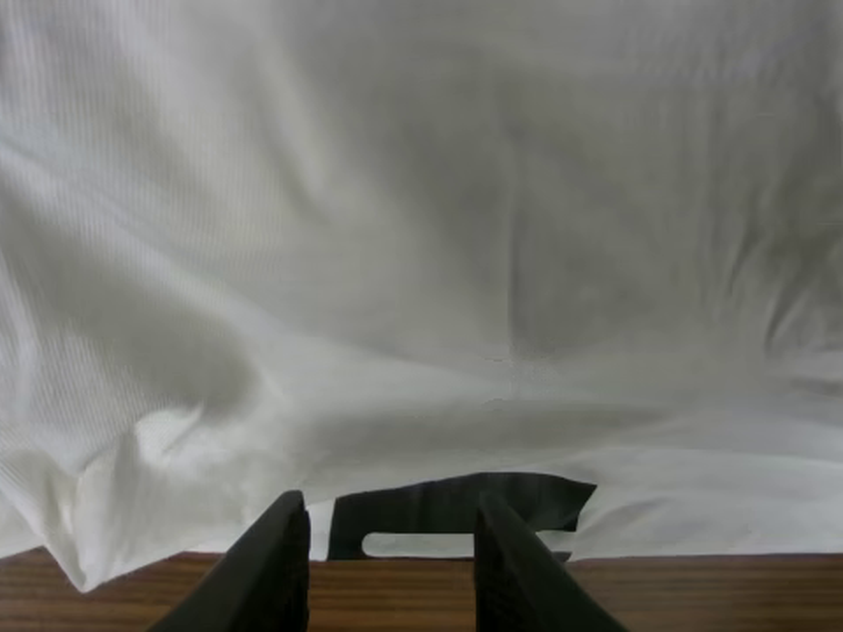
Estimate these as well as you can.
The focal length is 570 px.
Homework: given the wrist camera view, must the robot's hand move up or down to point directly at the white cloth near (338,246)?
From the wrist cam's viewpoint, getting the tool on the white cloth near (338,246) means going up.
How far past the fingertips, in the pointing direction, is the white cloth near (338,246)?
In the gripper's forward direction, the gap from the tips to the white cloth near (338,246) measures 5.6 cm.
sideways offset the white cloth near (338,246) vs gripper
The side offset from the fingertips to the white cloth near (338,246) works out to 1.3 cm left.
